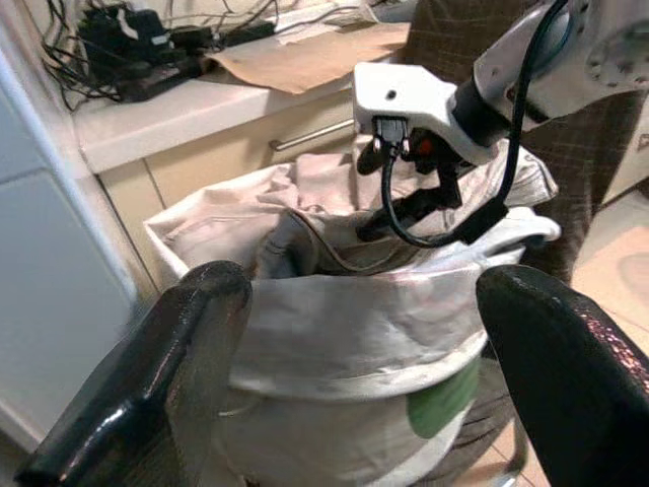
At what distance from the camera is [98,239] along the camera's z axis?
30.9 cm

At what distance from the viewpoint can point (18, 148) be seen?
25.3 cm

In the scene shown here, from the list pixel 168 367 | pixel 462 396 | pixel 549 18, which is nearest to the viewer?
pixel 168 367

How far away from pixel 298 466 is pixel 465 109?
13.54 inches

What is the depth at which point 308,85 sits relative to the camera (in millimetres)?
585

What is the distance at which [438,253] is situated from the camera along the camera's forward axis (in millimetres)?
375

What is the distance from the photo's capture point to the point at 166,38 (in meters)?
0.763

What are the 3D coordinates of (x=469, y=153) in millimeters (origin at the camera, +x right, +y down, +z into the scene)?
(92, -61, 269)

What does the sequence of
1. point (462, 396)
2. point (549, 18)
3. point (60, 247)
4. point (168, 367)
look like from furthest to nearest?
point (462, 396), point (60, 247), point (549, 18), point (168, 367)

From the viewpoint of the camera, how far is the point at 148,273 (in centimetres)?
58.1

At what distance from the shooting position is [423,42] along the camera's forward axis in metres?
0.619

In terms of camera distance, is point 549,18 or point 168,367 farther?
point 549,18

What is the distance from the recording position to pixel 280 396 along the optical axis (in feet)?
1.104

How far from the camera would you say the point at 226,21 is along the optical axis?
90.8cm

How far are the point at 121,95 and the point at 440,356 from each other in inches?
24.00

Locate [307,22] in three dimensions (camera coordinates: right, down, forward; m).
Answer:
(-0.049, -0.529, 0.963)

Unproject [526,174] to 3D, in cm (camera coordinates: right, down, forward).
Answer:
(18.8, -6.9, 38.8)

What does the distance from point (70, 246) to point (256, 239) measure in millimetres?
134

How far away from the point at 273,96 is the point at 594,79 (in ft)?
1.490

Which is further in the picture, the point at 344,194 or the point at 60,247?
the point at 344,194

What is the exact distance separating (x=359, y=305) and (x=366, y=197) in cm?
18.3

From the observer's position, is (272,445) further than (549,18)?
Yes

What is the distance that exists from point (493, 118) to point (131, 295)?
310 mm
